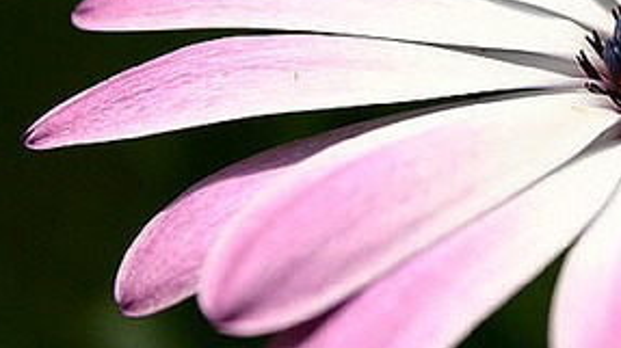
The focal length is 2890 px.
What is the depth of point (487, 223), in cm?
12.0
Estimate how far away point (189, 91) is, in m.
0.13
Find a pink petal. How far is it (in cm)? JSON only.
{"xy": [271, 83], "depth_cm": 13.2}
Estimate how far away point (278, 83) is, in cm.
13.2
